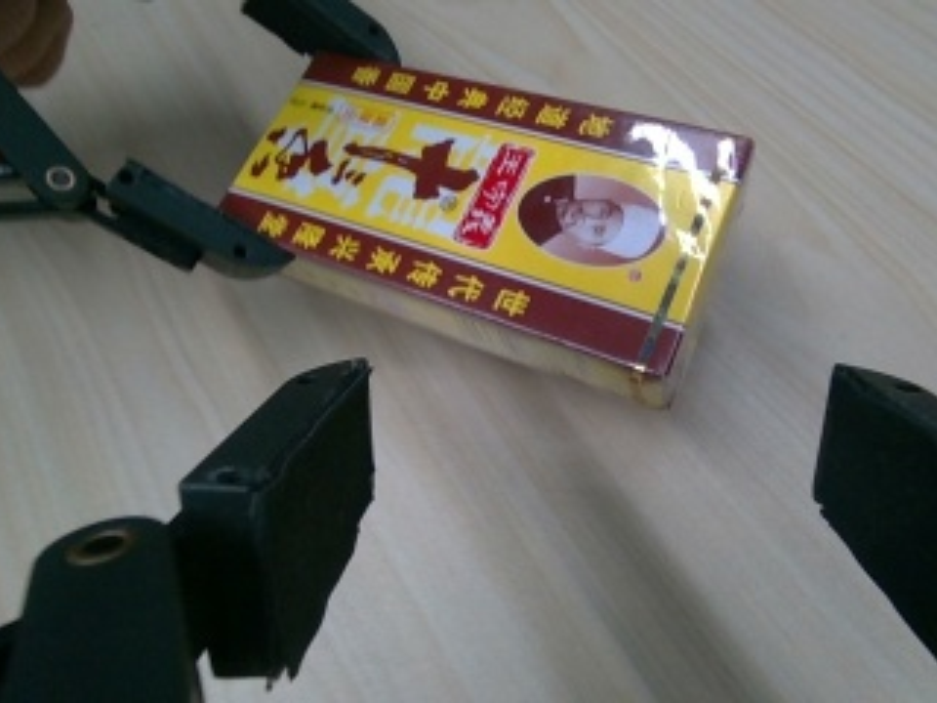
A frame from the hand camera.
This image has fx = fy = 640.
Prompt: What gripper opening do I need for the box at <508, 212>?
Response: 6.1 centimeters

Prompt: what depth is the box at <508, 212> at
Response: 14.1 centimeters

